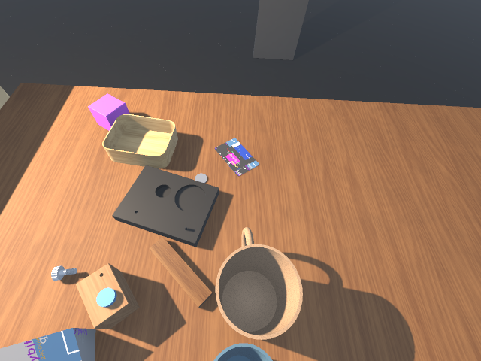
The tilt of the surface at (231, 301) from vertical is 90°.
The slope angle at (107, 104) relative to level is 0°.
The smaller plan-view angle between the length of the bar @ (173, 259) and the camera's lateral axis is 44°.
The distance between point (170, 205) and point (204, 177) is 87 mm.
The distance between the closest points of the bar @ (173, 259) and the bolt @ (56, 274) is 103 mm.
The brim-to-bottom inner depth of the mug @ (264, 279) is 103 mm.
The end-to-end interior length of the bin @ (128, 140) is 114 mm.
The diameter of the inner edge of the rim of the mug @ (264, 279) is 89 mm.
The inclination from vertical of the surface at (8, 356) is 52°.
